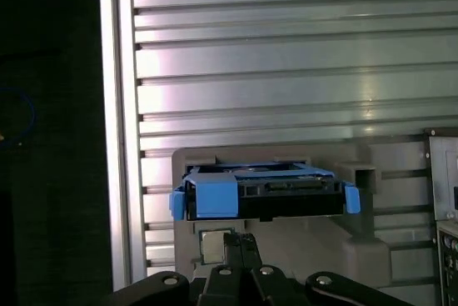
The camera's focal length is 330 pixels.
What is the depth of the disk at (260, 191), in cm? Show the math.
True span ~ 11.2 cm
Edge pixels: (172, 194), (354, 188)
Span in pixels = sqrt((354 - 172)**2 + (194 - 188)**2) = 182 px
Depth = focal length * true span / span in pixels = 330 * 11.2 / 182 = 20.3 cm
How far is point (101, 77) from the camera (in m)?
1.168
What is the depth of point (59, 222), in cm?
114.3
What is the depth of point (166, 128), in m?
0.364
